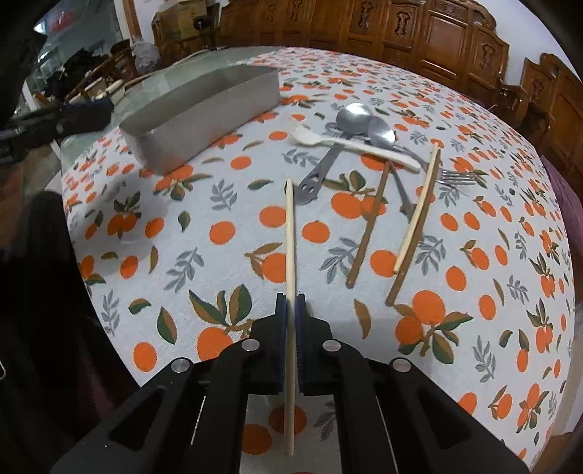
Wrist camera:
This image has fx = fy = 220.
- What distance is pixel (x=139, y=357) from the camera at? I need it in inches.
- 4.5in
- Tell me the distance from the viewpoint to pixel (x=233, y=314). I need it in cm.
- 13.1cm
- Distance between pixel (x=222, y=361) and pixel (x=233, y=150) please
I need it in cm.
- 20.8cm
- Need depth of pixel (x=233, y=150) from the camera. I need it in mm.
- 217mm
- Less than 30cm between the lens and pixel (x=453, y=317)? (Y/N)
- Y
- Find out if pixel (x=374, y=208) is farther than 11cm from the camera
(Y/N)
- Y
